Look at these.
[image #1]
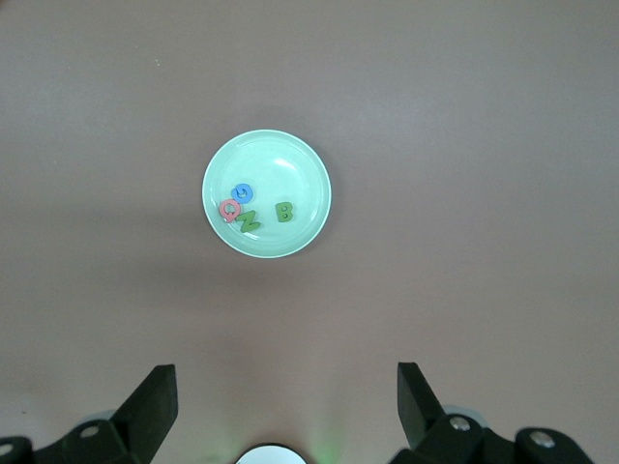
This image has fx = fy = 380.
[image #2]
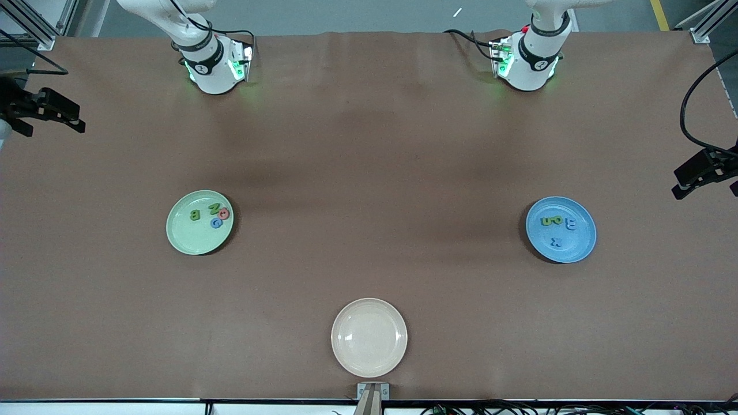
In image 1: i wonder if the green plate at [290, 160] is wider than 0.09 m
yes
